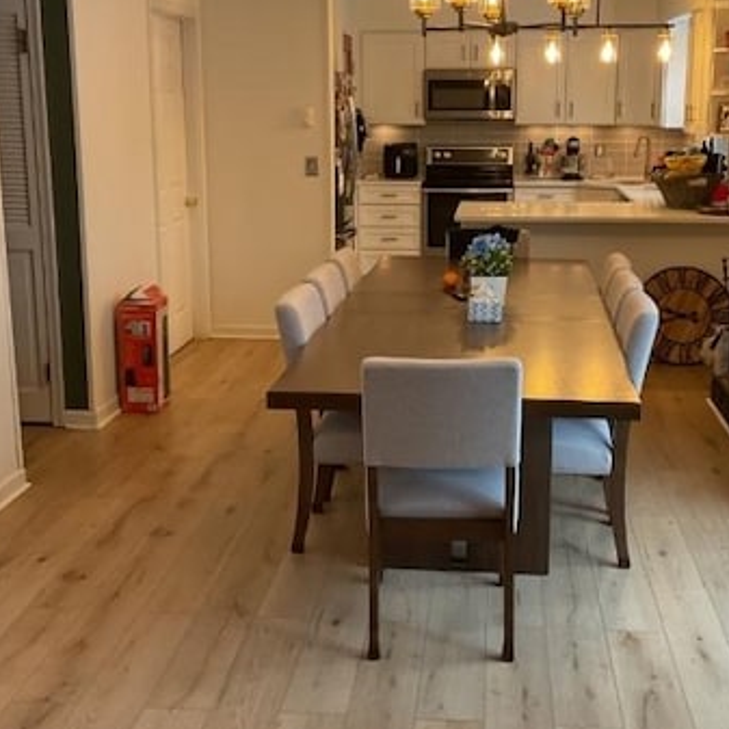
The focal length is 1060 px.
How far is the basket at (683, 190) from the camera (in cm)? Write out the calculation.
Edges: (655, 183), (718, 183)
Actual span ≈ 36.9 cm
Span in the image = 718 − 655 = 63 px
Depth = focal length × actual span ÷ span in the image = 1060 × 36.9 ÷ 63 = 620.9 cm
